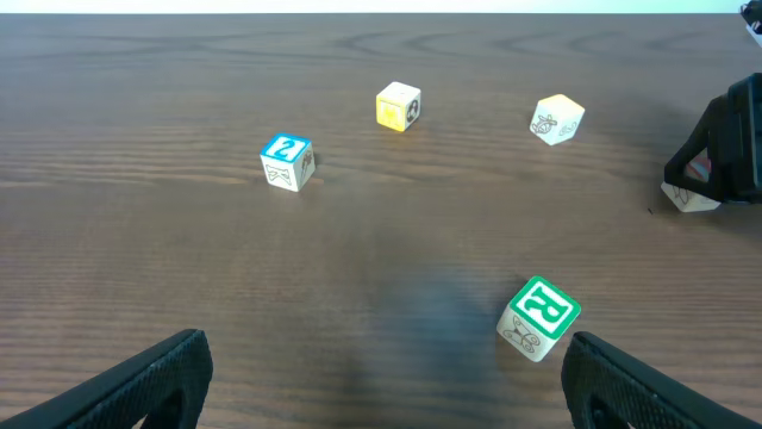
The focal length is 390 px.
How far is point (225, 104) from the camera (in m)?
0.39
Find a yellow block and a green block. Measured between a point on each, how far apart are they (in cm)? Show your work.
Yellow block: at (395, 110), depth ≈ 34.4 cm
Green block: at (538, 316), depth ≈ 20.3 cm
Offset in the image plane ≈ 16.3 cm
Depth offset = 34.4 − 20.3 = 14.1 cm
Straight-line distance = √(offset in the image plane² + depth offset²) = √(16.3² + 14.1²) = 21.6 cm
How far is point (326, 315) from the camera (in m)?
0.24
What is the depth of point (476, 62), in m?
0.45
